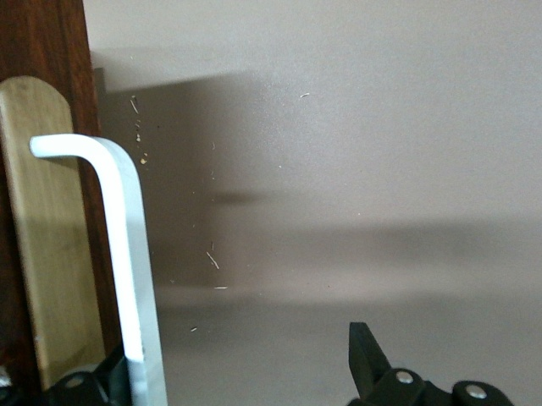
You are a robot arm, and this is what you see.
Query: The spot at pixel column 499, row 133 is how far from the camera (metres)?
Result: It's roughly 0.219 metres from the lens.
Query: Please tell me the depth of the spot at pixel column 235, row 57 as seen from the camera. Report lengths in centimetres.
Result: I'd say 24.6 centimetres.
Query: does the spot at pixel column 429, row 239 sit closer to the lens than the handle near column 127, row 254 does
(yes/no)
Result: No.
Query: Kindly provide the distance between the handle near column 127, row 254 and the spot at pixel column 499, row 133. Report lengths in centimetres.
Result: About 23.8 centimetres, straight-line.
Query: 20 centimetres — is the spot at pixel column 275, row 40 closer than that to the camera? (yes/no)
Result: No.
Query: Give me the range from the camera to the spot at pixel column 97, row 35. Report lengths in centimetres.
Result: About 26.3 centimetres.
